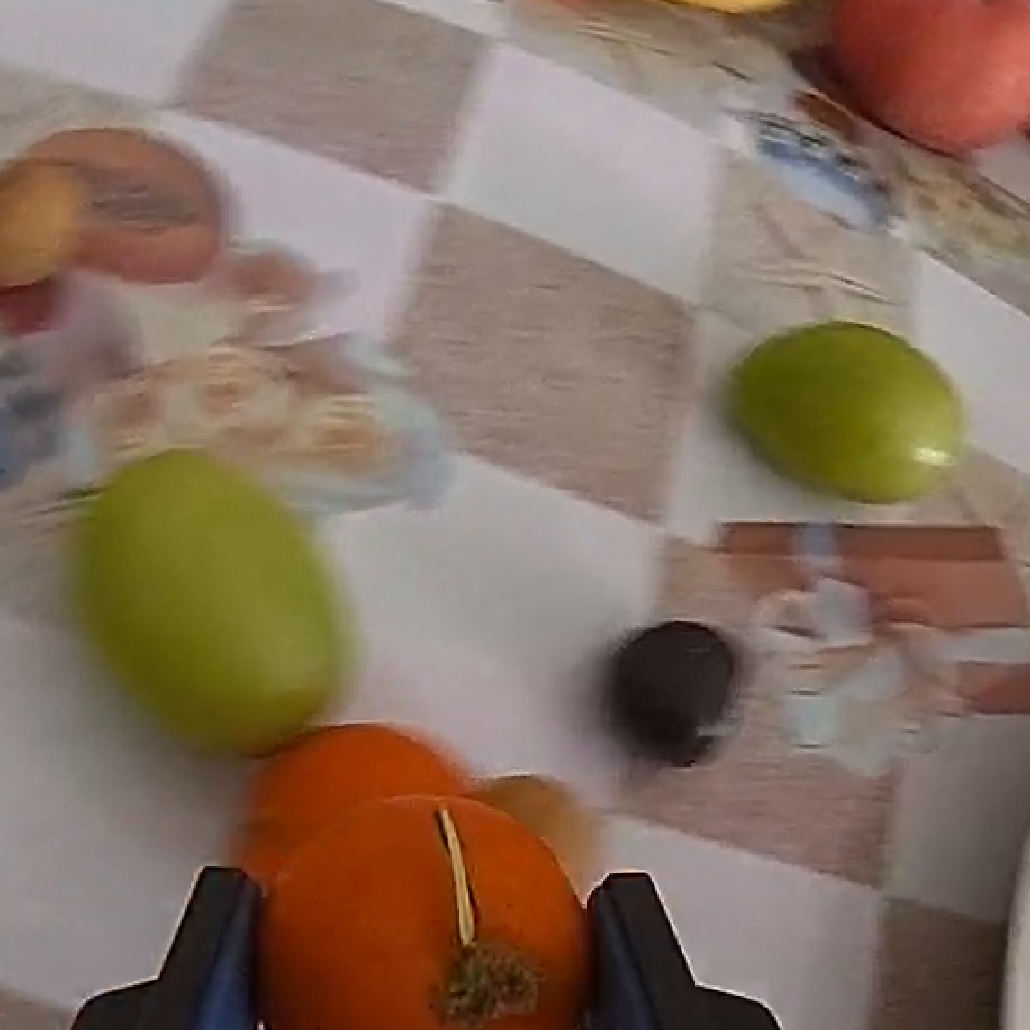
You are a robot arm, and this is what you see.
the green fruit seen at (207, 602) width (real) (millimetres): 36
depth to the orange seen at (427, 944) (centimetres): 10
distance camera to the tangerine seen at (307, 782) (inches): 6
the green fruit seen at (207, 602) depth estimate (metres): 0.16
